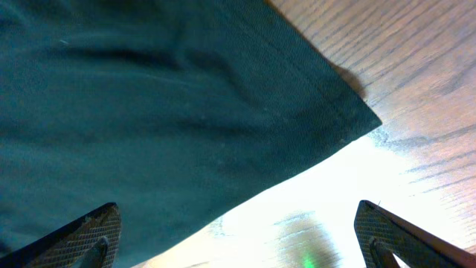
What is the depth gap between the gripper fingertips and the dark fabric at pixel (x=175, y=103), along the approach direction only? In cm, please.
Approximately 9 cm.
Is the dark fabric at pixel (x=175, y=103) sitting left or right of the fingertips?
Left.
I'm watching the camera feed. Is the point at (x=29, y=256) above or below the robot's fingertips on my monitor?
Below.
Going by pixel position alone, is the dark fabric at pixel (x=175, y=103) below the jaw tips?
No.
